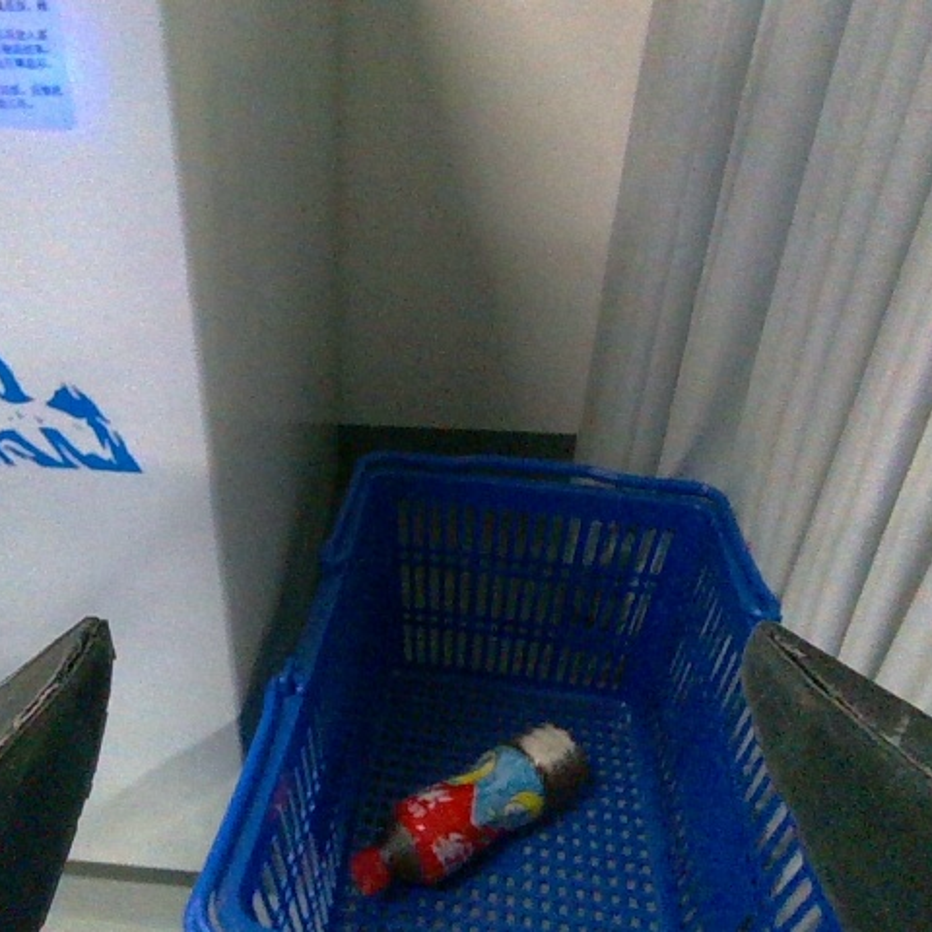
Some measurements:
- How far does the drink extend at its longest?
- ~221 mm
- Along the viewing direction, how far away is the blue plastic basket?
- ~713 mm
